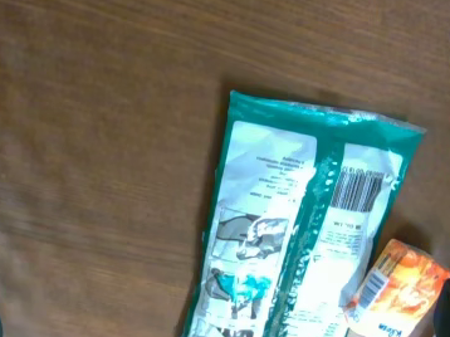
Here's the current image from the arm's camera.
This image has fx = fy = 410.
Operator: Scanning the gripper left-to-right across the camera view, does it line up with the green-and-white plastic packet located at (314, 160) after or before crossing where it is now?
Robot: After.
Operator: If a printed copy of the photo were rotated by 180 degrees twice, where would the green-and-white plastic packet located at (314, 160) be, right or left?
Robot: Right.
